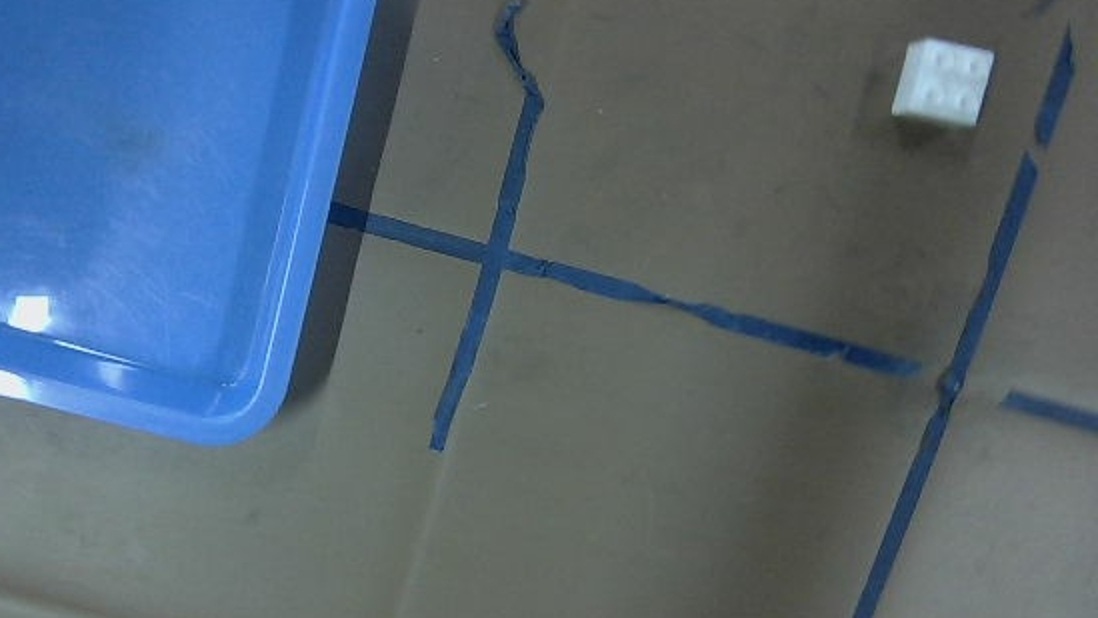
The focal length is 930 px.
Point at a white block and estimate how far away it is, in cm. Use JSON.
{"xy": [945, 79], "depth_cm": 41.8}
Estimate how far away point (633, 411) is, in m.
0.468
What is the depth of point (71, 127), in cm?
44.6
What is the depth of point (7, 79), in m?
0.442
